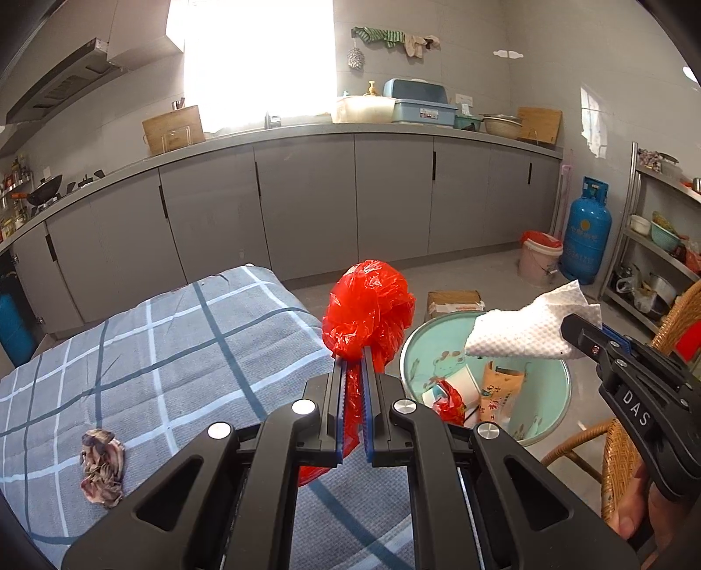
Relative to the camera, the spot at (309, 281) sits at a depth of 1.33 metres.
The spot at (316, 293) sits 1.32 metres from the camera.
Measured from the camera, the spot at (510, 130) is 1.25 metres away.
Measured from the camera, the farther of the spot at (203, 234) and the spot at (367, 77) is the spot at (367, 77).
The estimated depth of the spot at (470, 307) from the camera is 0.90 metres.
The distance between the lens and the spot at (561, 361) is 0.26 metres.
